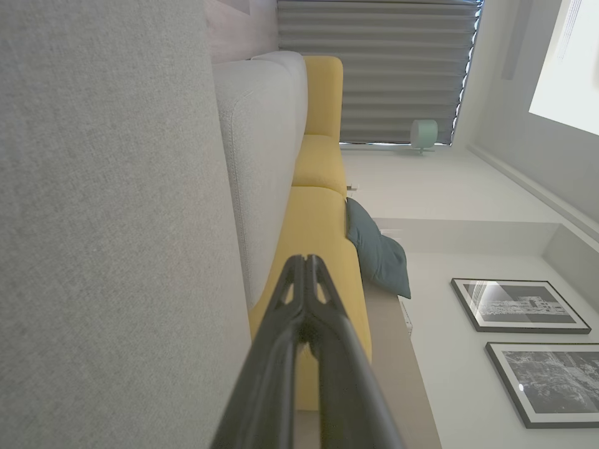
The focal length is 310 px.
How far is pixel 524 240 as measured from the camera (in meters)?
2.103

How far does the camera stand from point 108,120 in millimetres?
177

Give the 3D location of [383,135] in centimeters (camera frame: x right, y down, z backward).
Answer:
(102.4, -108.6, -376.5)

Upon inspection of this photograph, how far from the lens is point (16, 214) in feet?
0.410

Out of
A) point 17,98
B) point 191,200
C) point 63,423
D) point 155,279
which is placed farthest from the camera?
point 191,200

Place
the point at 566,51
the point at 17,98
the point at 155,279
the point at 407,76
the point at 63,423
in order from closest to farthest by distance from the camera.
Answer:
the point at 17,98
the point at 63,423
the point at 155,279
the point at 566,51
the point at 407,76

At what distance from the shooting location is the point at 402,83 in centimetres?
348.0

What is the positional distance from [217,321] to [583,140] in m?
2.929

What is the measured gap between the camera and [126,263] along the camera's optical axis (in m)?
0.193

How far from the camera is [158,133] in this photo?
0.760ft

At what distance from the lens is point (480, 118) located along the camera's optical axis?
3.567 metres

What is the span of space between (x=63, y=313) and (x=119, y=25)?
0.172 m

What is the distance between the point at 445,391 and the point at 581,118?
2295 mm

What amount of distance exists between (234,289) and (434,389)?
1.240 metres

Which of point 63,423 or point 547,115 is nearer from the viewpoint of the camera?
point 63,423

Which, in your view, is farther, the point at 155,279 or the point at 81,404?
the point at 155,279

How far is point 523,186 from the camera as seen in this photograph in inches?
103.13

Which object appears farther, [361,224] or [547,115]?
[547,115]

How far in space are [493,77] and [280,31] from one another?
7.846 ft

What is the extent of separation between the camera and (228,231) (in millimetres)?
414

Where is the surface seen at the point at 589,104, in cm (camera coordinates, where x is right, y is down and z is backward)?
(208.4, -86.9, -211.2)

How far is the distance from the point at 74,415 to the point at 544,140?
3366 millimetres

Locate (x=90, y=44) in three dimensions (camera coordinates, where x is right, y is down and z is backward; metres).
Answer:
(-0.113, -0.097, -0.164)
